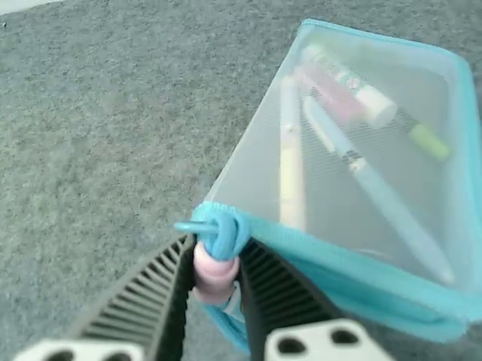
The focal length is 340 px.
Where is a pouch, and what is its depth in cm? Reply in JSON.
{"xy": [350, 173], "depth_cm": 19.4}
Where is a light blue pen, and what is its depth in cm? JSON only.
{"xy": [422, 244], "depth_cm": 16.8}
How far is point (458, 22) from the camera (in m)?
0.254
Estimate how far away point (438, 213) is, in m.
0.175
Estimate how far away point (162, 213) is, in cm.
21.3
